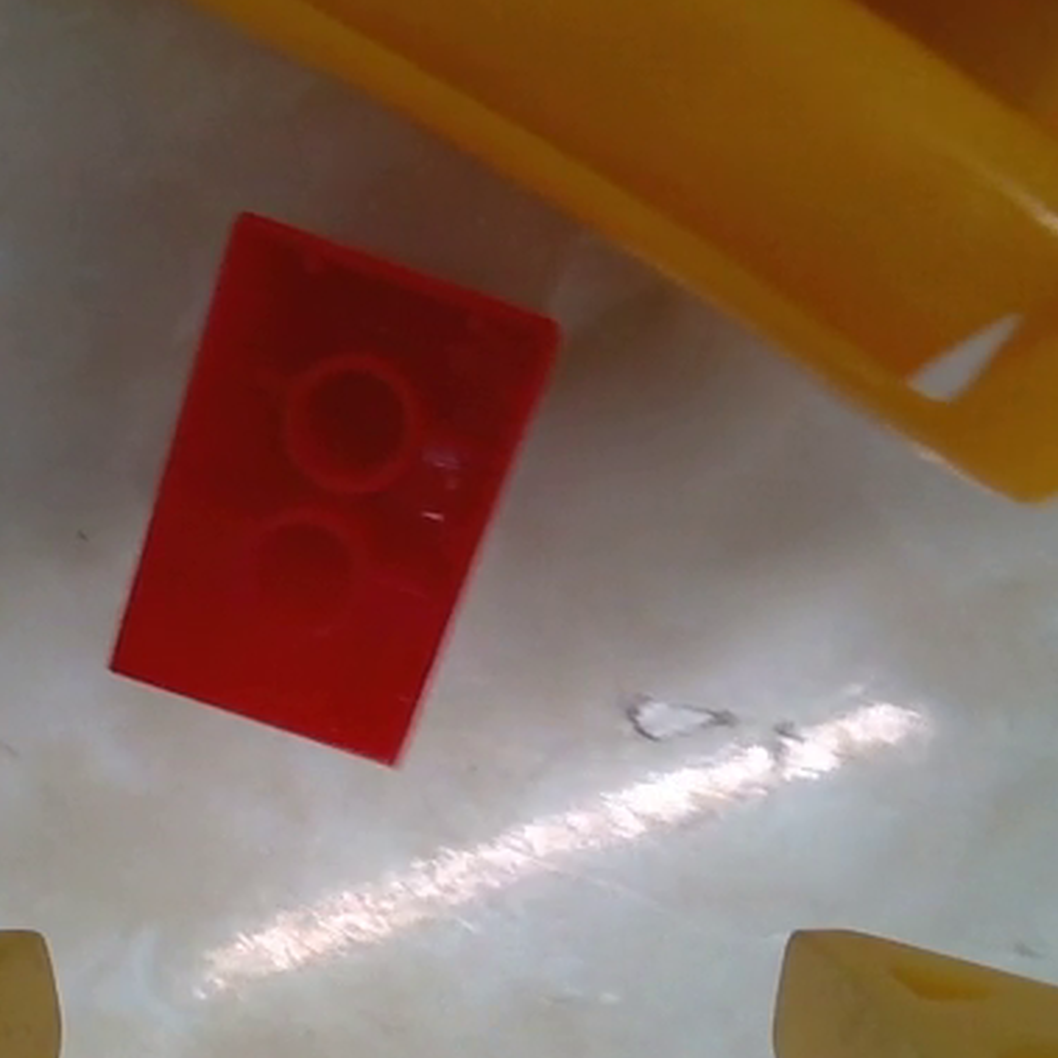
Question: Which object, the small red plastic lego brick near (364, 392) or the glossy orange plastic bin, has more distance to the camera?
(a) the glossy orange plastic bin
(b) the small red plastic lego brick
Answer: (b) the small red plastic lego brick

